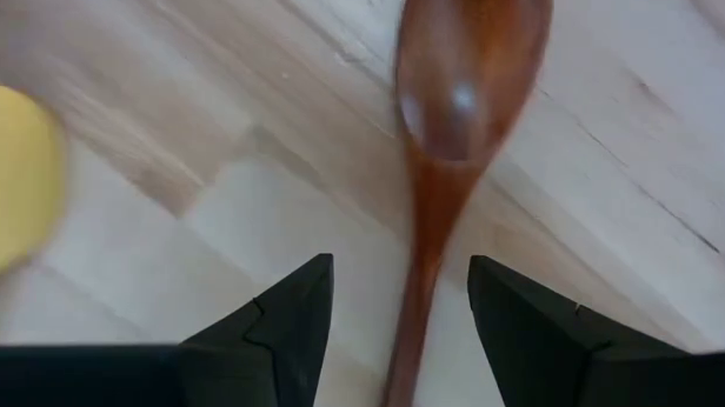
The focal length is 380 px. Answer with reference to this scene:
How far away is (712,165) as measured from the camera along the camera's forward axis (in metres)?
0.121

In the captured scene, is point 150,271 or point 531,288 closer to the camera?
point 531,288

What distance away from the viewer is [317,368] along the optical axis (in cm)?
8.6

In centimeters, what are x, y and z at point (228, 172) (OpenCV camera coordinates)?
(-4.4, -1.0, 12.7)

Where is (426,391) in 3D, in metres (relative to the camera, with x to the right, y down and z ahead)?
(0.023, 0.068, 0.138)

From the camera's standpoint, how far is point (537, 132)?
0.121 metres

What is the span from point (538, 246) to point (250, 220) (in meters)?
0.098

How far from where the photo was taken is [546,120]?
120mm

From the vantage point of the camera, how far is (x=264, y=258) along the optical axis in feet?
0.432

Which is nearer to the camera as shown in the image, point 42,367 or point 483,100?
point 42,367

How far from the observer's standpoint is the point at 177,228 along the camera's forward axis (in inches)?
5.16

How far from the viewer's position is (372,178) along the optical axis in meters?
0.126

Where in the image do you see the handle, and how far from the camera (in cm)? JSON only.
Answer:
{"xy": [411, 315], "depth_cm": 13.2}

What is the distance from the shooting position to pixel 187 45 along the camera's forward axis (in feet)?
0.395

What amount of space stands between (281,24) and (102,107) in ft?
0.213

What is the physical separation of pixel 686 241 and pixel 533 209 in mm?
53

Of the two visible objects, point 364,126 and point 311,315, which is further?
point 364,126

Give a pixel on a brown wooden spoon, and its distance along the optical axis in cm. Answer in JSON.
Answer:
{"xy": [466, 74], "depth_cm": 11.4}
